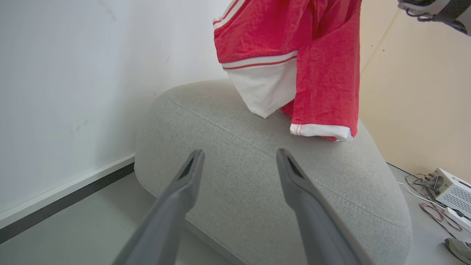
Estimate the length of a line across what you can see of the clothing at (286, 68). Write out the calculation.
Real size ~ 20.7 cm
Edges: (223, 68), (359, 70)
Apparent size = sqrt((359 - 223)**2 + (70 - 68)**2) = 136 px
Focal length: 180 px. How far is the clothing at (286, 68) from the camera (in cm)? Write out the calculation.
Depth = focal length * real size / apparent size = 180 * 20.7 / 136 = 27.4 cm
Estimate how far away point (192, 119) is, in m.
0.33
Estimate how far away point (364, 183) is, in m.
0.29
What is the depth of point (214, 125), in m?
0.32
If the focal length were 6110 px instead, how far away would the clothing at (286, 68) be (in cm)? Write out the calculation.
Depth = focal length * real size / apparent size = 6110 * 20.7 / 136 = 930.0 cm
